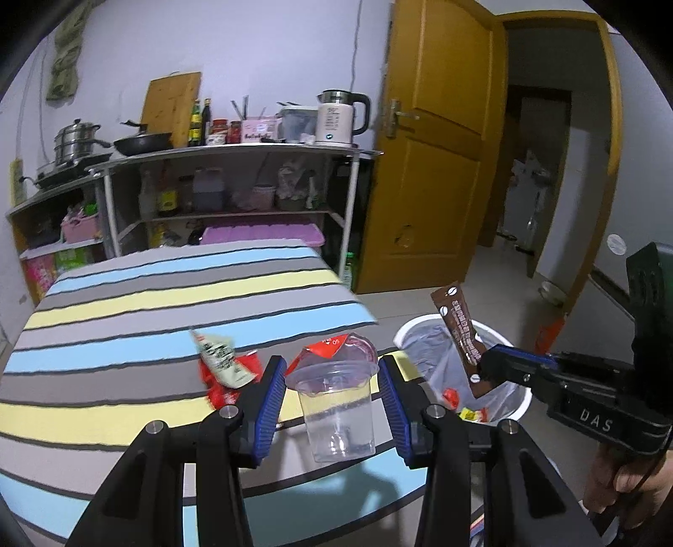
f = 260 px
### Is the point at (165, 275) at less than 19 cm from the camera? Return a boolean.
False

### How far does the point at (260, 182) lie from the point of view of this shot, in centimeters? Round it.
Roughly 125 cm from the viewpoint.

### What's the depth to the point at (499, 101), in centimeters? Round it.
I'd estimate 95 cm.

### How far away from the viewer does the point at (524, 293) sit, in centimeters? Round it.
I'd estimate 169 cm.

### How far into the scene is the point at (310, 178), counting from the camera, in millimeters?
About 1149 mm from the camera.

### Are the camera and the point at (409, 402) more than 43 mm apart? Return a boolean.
True

